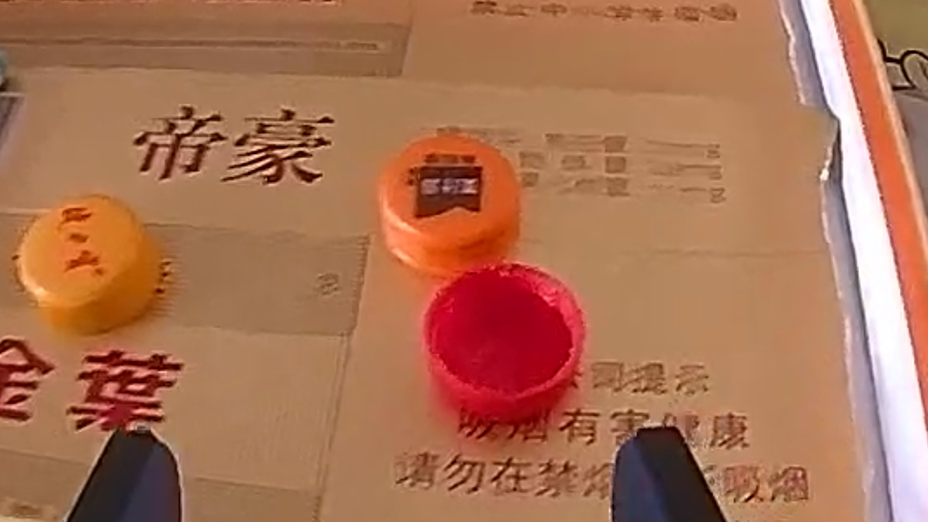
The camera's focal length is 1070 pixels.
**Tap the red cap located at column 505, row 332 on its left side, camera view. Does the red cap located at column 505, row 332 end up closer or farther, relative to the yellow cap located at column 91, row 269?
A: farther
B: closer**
A: farther

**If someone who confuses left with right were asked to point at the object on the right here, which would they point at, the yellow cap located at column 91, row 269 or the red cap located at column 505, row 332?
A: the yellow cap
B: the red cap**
A: the yellow cap

